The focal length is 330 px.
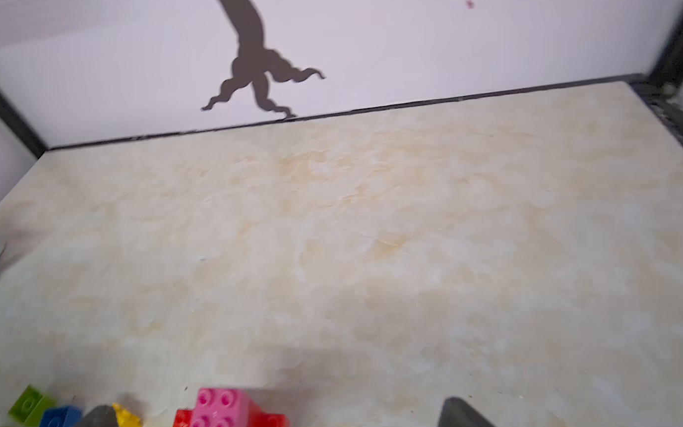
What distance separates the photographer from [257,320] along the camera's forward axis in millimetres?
366

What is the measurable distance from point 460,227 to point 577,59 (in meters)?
0.356

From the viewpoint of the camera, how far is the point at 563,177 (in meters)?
0.461

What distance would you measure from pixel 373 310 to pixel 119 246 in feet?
1.275

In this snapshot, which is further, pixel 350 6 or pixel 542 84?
pixel 542 84

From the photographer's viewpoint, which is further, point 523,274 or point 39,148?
point 39,148

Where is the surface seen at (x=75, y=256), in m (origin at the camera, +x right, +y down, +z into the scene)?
(-0.419, 0.063, 0.455)

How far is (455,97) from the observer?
0.633m

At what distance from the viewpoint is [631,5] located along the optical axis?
55.0 centimetres

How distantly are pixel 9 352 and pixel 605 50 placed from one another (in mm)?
932

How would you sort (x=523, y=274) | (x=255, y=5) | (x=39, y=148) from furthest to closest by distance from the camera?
(x=39, y=148)
(x=255, y=5)
(x=523, y=274)

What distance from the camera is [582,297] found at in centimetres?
36.1

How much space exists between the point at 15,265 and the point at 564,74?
92.9 cm

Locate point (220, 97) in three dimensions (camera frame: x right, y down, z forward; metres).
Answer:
(-0.240, -0.213, 0.635)

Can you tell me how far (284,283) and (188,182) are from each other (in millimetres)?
274

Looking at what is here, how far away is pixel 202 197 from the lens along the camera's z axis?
514 millimetres

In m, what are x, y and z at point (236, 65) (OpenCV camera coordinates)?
(-0.195, -0.251, 0.596)

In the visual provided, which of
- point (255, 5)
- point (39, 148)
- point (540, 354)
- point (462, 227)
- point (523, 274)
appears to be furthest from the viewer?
point (39, 148)

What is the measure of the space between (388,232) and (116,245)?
1.330 ft

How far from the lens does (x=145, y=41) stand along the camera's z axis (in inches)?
22.32

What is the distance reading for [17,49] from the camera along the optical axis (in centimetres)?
56.8

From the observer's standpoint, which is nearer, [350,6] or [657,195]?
[657,195]

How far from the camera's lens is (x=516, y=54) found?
0.590 m
